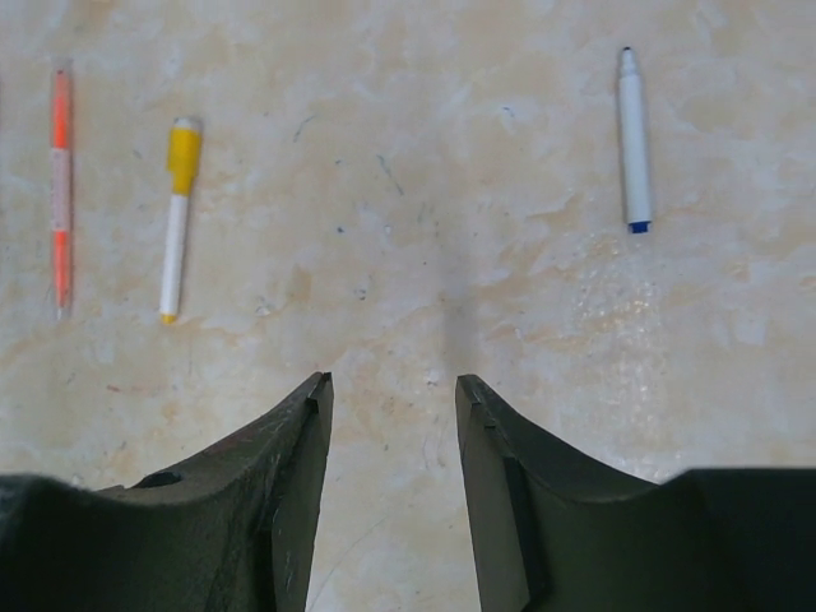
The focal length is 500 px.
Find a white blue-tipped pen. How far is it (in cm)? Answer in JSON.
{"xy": [630, 86], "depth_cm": 22.5}
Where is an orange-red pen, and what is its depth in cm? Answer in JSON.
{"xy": [60, 98], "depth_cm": 29.1}
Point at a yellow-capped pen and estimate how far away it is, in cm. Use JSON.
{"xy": [185, 134], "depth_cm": 26.8}
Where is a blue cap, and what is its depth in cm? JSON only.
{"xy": [641, 226], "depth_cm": 22.9}
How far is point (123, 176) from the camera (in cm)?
29.1
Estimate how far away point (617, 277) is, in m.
0.238
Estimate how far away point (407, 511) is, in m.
0.268
